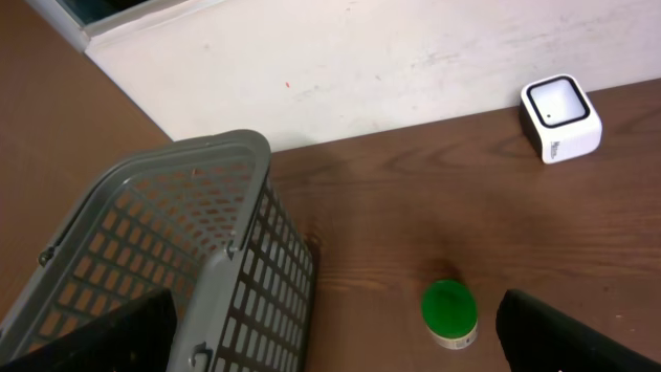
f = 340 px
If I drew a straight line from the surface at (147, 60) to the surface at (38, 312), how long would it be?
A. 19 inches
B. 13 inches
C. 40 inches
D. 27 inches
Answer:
A
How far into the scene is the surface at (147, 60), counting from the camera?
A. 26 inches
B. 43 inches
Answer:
A
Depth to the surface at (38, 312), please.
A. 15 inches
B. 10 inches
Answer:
A
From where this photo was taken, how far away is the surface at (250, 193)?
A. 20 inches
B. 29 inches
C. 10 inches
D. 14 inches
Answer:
D
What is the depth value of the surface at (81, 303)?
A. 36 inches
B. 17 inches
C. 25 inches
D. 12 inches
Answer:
B
